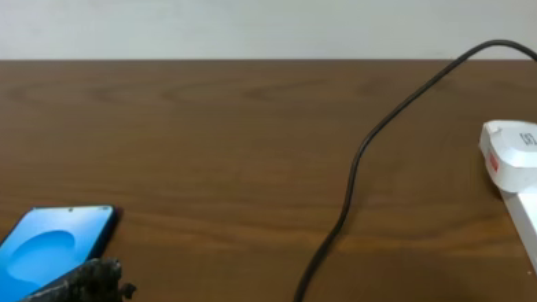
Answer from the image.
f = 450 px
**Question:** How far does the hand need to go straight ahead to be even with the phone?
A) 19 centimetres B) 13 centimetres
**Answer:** A

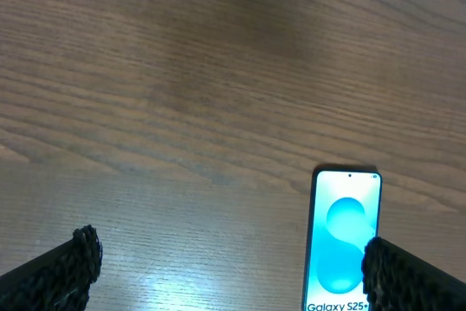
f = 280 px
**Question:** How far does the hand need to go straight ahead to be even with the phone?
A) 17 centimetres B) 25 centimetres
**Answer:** A

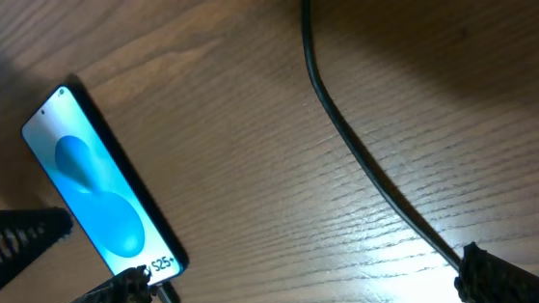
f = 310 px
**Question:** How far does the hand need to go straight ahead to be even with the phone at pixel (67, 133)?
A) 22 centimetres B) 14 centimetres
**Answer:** B

